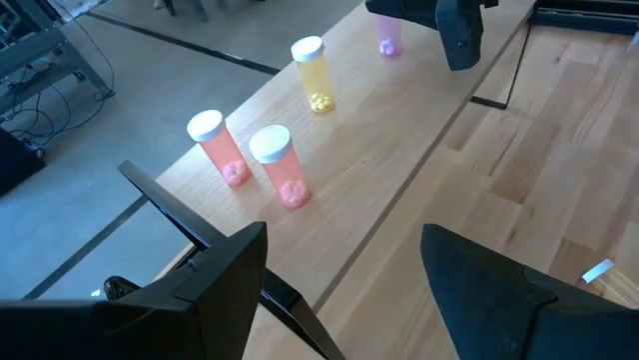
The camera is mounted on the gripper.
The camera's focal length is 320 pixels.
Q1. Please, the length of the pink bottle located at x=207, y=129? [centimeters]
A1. About 6.4 cm

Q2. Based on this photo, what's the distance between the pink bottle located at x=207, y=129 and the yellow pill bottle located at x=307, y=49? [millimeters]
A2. About 108 mm

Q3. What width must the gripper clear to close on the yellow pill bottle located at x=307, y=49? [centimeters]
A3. About 2.4 cm

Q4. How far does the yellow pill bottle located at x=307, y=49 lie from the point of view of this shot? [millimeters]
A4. About 265 mm

